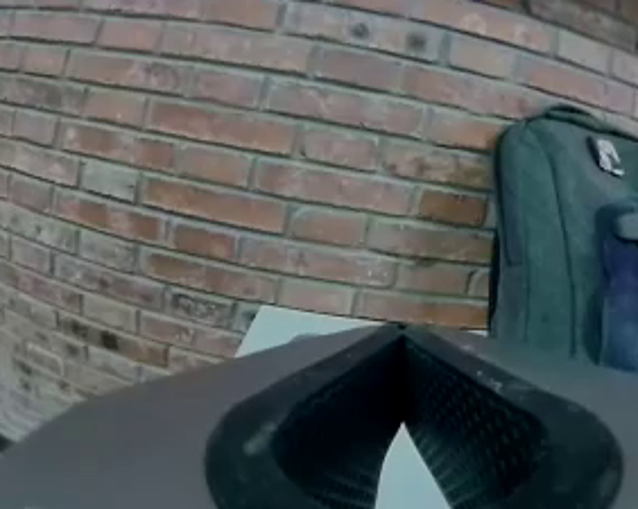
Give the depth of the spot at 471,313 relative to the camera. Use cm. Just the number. 53.7
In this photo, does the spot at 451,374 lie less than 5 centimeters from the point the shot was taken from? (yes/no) no
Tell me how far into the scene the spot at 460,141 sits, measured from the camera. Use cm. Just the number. 44.5
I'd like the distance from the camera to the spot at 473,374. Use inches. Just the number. 3.2
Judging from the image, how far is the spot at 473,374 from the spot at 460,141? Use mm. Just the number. 445
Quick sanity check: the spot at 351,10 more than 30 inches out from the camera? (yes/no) no
